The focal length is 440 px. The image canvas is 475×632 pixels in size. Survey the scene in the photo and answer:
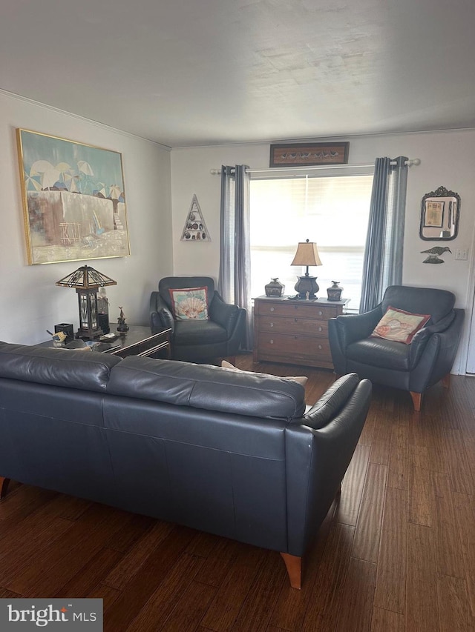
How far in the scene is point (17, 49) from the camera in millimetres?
2348

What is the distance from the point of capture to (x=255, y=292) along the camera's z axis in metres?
5.22

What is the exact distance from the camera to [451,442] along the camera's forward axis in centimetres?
302

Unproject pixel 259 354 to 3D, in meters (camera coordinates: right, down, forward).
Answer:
(0.24, 0.42, 4.81)

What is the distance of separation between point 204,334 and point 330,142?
2.37 m

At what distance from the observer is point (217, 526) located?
1836mm

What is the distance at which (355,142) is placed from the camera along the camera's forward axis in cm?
452

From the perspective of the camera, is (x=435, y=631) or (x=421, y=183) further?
(x=421, y=183)

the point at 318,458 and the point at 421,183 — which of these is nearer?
the point at 318,458

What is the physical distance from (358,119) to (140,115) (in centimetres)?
186

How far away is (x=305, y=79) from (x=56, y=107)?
1988 millimetres

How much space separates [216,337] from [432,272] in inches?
89.3

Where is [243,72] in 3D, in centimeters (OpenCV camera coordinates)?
(3, -146, 265)

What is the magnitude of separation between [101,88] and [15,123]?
0.74 metres

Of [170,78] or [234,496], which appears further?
[170,78]

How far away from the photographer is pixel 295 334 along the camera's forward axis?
181 inches

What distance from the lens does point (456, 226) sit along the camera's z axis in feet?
14.0

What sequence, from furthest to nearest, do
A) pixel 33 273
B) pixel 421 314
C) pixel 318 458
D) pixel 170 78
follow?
pixel 421 314, pixel 33 273, pixel 170 78, pixel 318 458

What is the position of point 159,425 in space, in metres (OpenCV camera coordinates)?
(-0.31, 0.44, 1.76)

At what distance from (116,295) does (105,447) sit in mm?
2791

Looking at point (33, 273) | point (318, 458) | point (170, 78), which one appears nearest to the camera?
point (318, 458)

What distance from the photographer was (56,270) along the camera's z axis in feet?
12.1

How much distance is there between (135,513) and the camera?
204 centimetres
